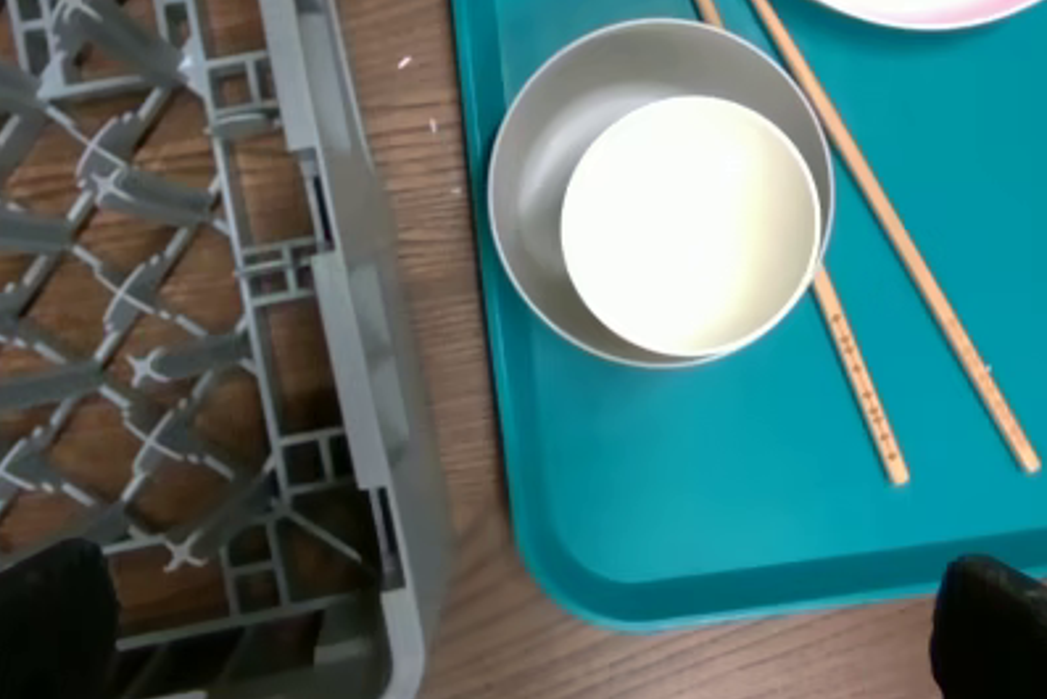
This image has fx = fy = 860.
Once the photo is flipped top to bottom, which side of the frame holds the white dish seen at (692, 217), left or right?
right
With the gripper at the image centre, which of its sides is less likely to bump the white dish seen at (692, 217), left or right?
left
